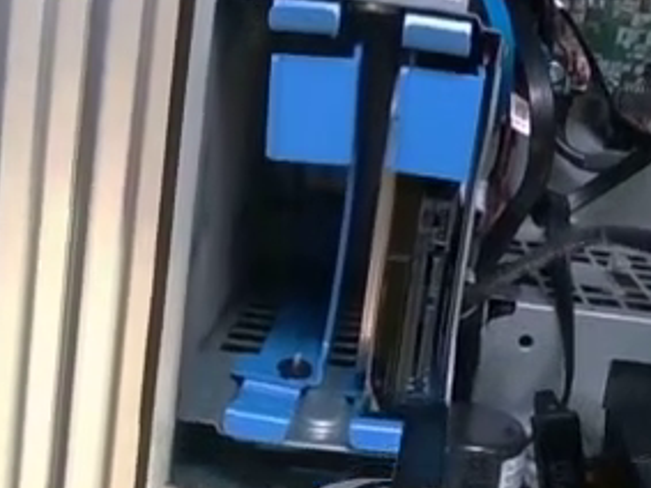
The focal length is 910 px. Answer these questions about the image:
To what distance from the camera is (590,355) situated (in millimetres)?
291

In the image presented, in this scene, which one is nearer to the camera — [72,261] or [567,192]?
[567,192]

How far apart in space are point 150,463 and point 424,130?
10.6cm

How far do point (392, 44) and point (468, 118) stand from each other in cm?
2.6

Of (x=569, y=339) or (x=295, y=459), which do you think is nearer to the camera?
(x=295, y=459)

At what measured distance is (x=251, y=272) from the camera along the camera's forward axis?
33.8cm

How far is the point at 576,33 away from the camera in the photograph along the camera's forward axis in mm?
336

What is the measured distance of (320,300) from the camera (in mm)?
338

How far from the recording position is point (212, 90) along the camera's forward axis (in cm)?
22.0

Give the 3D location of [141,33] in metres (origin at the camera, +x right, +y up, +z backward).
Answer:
(-0.074, 0.086, -0.377)

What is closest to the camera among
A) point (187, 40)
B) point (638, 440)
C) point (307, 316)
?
point (638, 440)

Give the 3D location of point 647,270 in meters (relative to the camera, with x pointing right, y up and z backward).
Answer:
(0.123, -0.011, -0.337)

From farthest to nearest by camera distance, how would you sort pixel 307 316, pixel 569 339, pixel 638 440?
pixel 307 316
pixel 569 339
pixel 638 440

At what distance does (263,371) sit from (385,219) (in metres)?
0.064

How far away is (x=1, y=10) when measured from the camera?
1.242ft

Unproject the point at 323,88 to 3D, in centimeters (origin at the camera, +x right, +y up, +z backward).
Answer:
(0.0, 3.8, -22.1)

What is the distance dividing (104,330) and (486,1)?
9.30 inches

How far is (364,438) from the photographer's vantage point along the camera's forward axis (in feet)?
0.778

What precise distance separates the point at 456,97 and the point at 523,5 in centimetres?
6.7

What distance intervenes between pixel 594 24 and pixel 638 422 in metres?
0.236

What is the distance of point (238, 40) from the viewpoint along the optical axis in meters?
0.225

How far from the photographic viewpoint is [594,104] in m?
0.348
